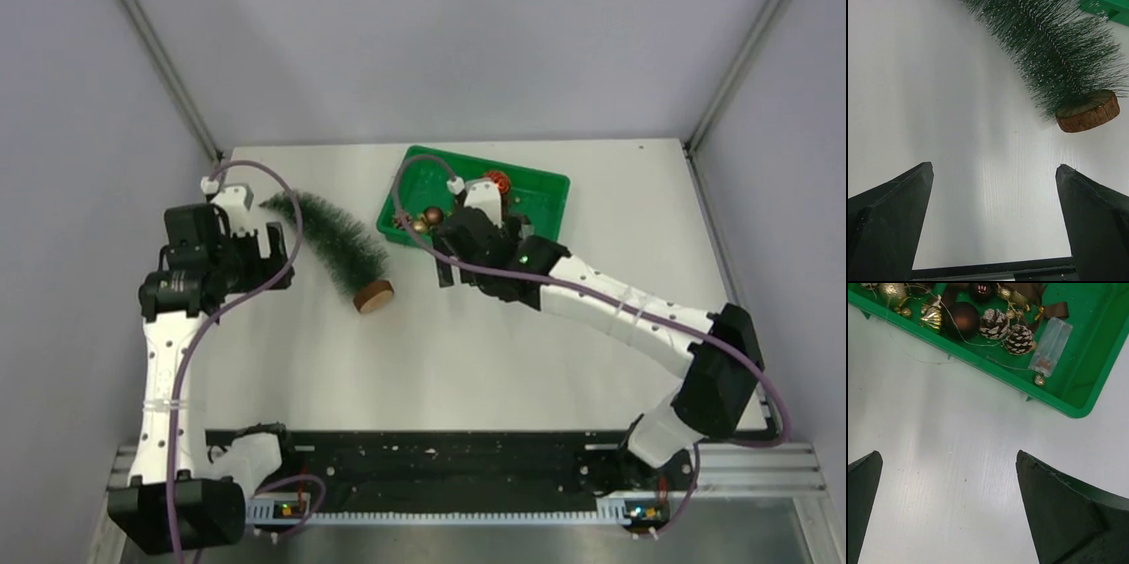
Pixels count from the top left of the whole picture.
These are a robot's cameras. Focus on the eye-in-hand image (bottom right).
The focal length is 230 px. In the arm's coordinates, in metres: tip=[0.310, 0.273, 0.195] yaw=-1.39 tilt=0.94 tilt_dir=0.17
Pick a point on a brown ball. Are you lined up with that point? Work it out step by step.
Brown ball: pixel (963, 319)
Where the gripper would land if lowered straight down: (948, 448)
Offset right in the picture ≈ 0.017 m
Offset up in the picture ≈ 0.162 m
Picture right, in the arm's axes = (cos(yaw), sin(yaw)) = (cos(-1.39), sin(-1.39)) = (0.180, -0.984)
Picture up, in the arm's axes = (-sin(yaw), cos(yaw)) = (0.984, 0.180)
Move = offset right × picture right + offset up × picture up = 0.017 × (0.180, -0.984) + 0.162 × (0.984, 0.180) = (0.162, 0.012) m
New position = tip + move = (0.310, 0.273) + (0.162, 0.012) = (0.472, 0.285) m
Distance to move = √(0.162² + 0.012²) = 0.162 m
Lined up (within 0.02 m)? 0.162 ≥ 0.02, so no
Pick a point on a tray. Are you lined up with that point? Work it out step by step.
Tray: pixel (1095, 388)
Where the gripper would land if lowered straight down: (948, 448)
Offset right in the picture ≈ 0.176 m
Offset up in the picture ≈ 0.074 m
Picture right, in the arm's axes = (cos(yaw), sin(yaw)) = (cos(-1.39), sin(-1.39)) = (0.180, -0.984)
Picture up, in the arm's axes = (-sin(yaw), cos(yaw)) = (0.984, 0.180)
Move = offset right × picture right + offset up × picture up = 0.176 × (0.180, -0.984) + 0.074 × (0.984, 0.180) = (0.104, -0.160) m
New position = tip + move = (0.310, 0.273) + (0.104, -0.160) = (0.414, 0.113) m
Distance to move = √(0.104² + (-0.160)²) = 0.191 m
Lined up (within 0.02 m)? 0.191 ≥ 0.02, so no
